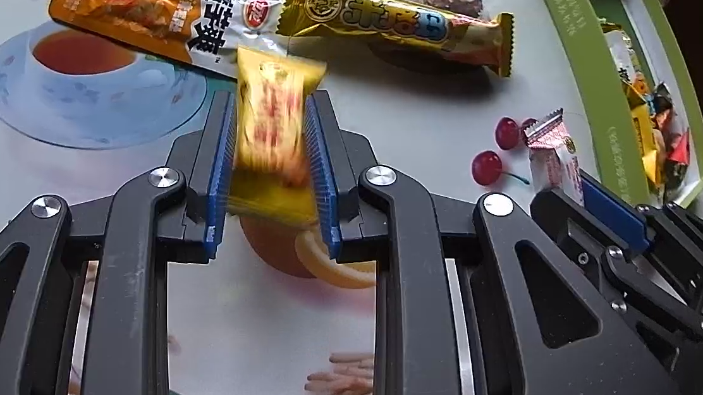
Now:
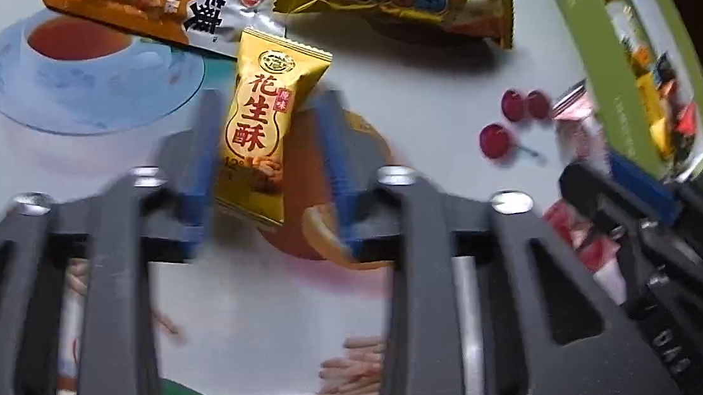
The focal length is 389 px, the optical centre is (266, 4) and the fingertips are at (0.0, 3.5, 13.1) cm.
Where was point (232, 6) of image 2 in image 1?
[236, 27]
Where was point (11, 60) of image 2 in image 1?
[15, 71]
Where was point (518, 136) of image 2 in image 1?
[510, 164]
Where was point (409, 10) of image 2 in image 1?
[410, 38]
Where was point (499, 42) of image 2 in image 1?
[497, 71]
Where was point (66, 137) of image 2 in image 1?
[69, 150]
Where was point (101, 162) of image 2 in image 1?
[103, 175]
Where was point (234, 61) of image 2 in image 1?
[235, 82]
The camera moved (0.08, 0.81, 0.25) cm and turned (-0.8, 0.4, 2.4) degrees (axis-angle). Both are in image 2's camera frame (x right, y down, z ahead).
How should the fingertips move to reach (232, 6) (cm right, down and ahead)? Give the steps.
Match in image 1: (236, 27)
Lens distortion: small
Corrected for the turn = (236, 27) rotated by (0.8, -0.4, -2.4) degrees = (234, 23)
Parallax in y = 23 − 6 = 17 px
Pixels from centre = 23 − 4 = 19 px
Depth = (focal length × move down − pixels from centre × move ahead) / parallax = (389 × 0.81 − 19 × 0.25) / 17 = (315.09 − 4.75) / 17 = 310.34 / 17 = 18.3 cm
Right of the camera = (x − centre x) × depth / focal length = (232 − 266) × 18.3 / 389 = -1.6 cm
Down from the camera = (y − centre y) × depth / focal length = (6 − 4) × 18.3 / 389 = 0.1 cm
Offset = (right, down, depth) − fingertips = (-1.6, 0.1, 18.3) − (0.0, 3.5, 13.1) = (-1.6, -3.4, 5.2) cm
Is that point where the fingertips would close? no
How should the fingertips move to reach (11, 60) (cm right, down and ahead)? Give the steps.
Match in image 1: (15, 71)
Lens distortion: too large to triangulate
Depth by eye ≈ 15.1 cm
Right of the camera ≈ -11.8 cm
Down from the camera ≈ 2.6 cm
Offset = (right, down, depth) − fingertips = (-11.8, 2.6, 15.1) − (0.0, 3.5, 13.1) = (-11.8, -0.9, 2.0) cm
Is that point where the fingertips would close? no
